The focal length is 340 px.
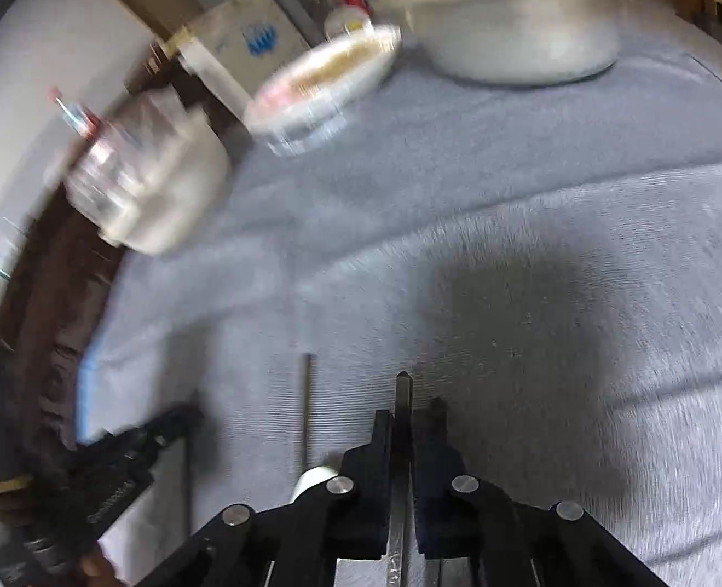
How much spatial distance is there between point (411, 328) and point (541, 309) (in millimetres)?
59

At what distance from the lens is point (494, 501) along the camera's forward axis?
60mm

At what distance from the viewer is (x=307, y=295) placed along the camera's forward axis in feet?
0.645

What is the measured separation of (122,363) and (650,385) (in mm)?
458

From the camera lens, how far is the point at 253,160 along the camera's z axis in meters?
0.343

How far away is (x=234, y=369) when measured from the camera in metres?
0.203

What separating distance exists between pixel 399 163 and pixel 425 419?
0.163m

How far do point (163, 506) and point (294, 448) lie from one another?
0.152 meters

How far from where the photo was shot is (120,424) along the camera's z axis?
0.889 feet

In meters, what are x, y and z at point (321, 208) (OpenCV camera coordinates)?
(-0.029, -0.059, 0.230)

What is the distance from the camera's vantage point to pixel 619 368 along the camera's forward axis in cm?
9.9

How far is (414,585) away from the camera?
0.318 feet

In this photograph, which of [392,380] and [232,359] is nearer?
[392,380]

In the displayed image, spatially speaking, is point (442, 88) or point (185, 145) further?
point (185, 145)

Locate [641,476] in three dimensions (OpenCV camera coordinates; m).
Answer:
(0.100, 0.063, 0.076)

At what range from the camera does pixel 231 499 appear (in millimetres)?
161

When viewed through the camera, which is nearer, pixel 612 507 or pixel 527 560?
pixel 527 560

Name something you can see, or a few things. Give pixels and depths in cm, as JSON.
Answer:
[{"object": "flat metal utensil handle", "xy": [395, 559], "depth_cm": 10.2}]
